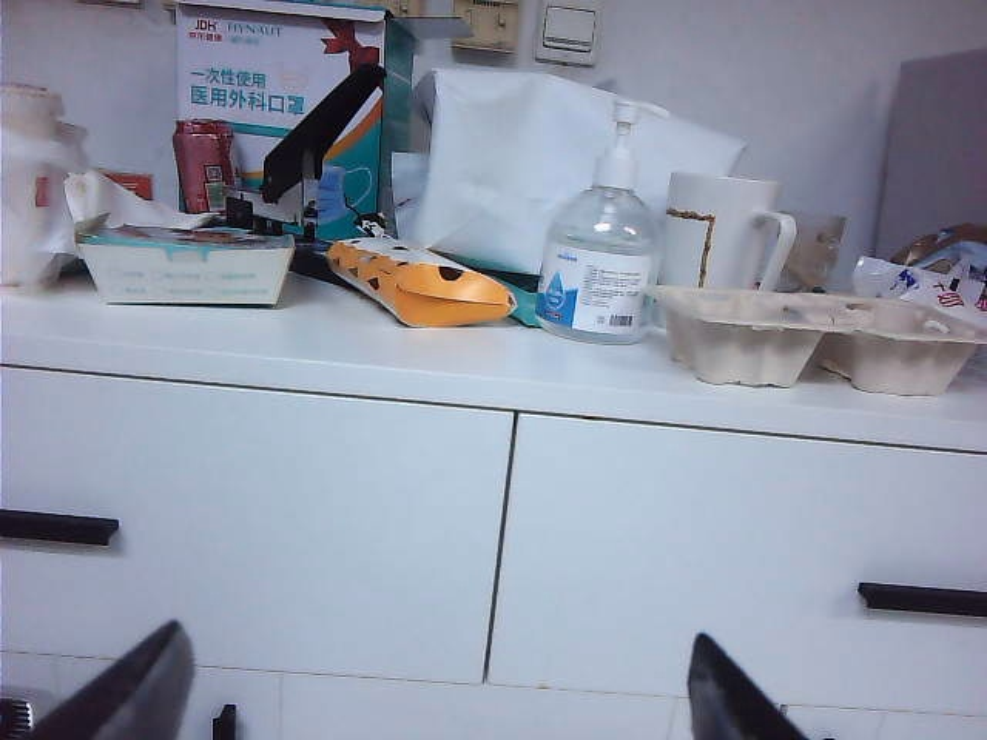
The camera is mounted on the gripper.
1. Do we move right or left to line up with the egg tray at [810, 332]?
I'm going with right.
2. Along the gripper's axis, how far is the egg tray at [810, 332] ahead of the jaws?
Something like 31 cm.
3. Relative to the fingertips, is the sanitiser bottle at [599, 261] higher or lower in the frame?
The sanitiser bottle at [599, 261] is higher in the frame.
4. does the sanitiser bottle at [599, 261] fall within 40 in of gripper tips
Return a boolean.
true
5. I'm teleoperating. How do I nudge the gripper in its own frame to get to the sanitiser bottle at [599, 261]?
It's 7 cm right, 11 cm down and 39 cm forward in the gripper's frame.
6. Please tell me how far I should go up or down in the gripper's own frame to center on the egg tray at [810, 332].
In the gripper's own frame, the vertical correction needed to align with the egg tray at [810, 332] is 12 cm down.
